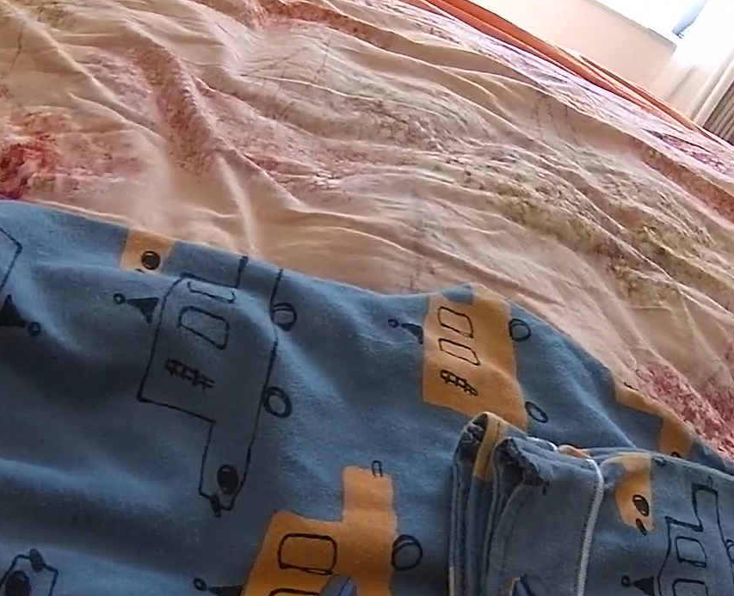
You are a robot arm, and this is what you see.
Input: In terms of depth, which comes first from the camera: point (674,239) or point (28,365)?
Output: Point (28,365) is nearer the lens.
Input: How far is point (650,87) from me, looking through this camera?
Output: I'd say 259.6 centimeters.
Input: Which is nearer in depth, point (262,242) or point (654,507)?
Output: It looks like point (654,507) is nearer.
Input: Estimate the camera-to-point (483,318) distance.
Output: About 26.0 centimeters.
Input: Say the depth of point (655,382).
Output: 31.0 centimeters or so.
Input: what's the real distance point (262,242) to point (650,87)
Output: That's roughly 282.9 centimeters.
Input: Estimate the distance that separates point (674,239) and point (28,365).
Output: Close to 42.4 centimeters.
